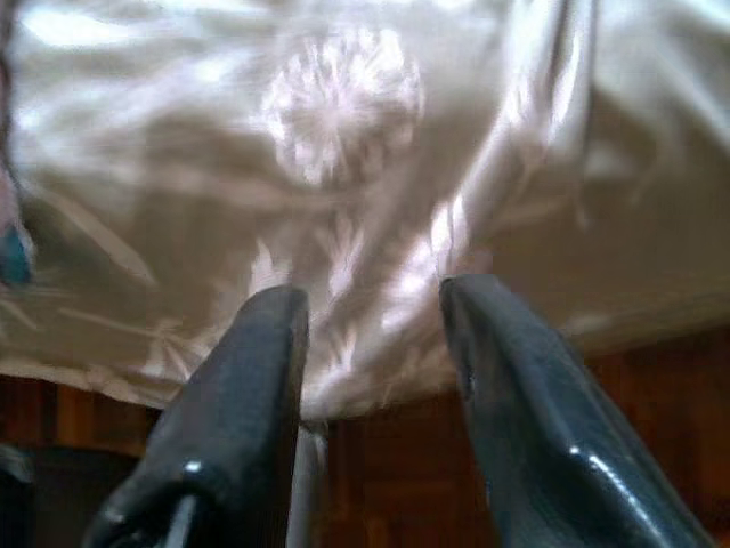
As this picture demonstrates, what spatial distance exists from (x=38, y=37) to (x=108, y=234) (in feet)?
0.35

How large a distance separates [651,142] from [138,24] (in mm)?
289

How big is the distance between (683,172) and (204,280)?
0.977ft

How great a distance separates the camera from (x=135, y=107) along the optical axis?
0.24 metres

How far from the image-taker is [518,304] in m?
0.08

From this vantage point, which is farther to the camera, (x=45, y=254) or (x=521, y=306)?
(x=45, y=254)

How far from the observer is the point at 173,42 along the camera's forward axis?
0.783ft

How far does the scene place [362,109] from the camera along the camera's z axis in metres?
0.24

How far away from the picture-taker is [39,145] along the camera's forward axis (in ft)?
0.80

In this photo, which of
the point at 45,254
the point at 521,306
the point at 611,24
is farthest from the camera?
the point at 45,254

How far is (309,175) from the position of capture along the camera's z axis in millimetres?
259

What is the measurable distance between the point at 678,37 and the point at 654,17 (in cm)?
1.7

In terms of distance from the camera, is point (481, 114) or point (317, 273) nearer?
point (481, 114)

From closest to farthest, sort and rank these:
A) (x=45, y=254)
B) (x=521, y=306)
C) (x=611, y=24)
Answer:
1. (x=521, y=306)
2. (x=611, y=24)
3. (x=45, y=254)

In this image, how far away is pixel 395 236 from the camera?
0.27m

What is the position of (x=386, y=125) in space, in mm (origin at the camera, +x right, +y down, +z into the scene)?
(13, -79, 248)

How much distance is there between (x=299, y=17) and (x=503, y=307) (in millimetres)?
221

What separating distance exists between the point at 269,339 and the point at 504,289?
4.6cm

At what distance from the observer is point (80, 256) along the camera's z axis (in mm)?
281

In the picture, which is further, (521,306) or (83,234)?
(83,234)

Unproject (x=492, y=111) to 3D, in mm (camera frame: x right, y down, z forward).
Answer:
(69, -84, 240)

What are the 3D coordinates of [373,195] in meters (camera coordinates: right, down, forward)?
(0.007, -0.043, 0.263)

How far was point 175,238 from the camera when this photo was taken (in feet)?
0.90
